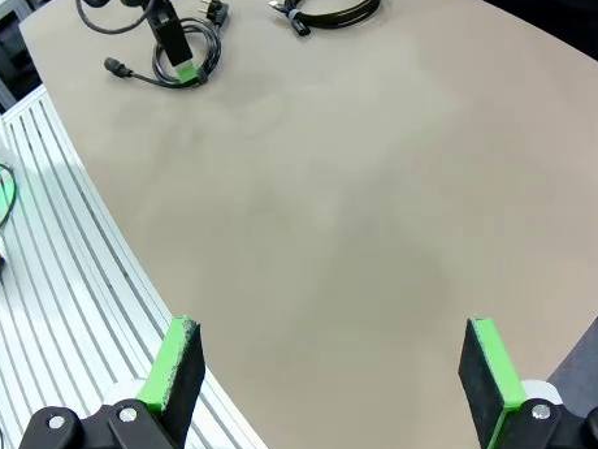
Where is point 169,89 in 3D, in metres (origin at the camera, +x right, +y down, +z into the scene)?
(-0.184, -0.189, 0.630)

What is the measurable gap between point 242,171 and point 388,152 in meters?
0.162

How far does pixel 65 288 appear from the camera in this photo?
0.670 metres

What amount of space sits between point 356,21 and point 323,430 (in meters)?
0.537

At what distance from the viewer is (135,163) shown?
56.4 cm

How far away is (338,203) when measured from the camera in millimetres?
473

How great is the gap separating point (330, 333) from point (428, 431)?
120 mm

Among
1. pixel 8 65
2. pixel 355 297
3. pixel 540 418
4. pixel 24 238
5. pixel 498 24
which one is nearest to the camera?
pixel 540 418

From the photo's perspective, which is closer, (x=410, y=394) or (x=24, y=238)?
(x=410, y=394)

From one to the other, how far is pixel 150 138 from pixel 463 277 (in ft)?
1.365

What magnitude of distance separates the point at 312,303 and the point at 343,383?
79 millimetres

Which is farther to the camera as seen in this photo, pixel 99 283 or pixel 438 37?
pixel 99 283

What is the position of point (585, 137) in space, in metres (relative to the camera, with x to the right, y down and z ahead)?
(0.323, -0.096, 0.455)

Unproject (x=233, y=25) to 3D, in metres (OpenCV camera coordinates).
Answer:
(-0.105, -0.310, 0.686)

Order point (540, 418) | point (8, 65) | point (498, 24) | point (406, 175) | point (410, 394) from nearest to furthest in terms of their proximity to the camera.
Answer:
point (540, 418) < point (410, 394) < point (406, 175) < point (498, 24) < point (8, 65)

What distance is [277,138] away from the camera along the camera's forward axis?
53.6 cm

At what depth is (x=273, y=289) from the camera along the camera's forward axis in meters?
0.437

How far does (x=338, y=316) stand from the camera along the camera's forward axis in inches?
16.18

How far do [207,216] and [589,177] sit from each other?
412mm

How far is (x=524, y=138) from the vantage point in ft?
1.542

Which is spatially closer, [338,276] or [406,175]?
[338,276]

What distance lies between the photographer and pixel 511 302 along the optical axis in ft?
1.257

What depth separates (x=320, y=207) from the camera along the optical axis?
47.4cm
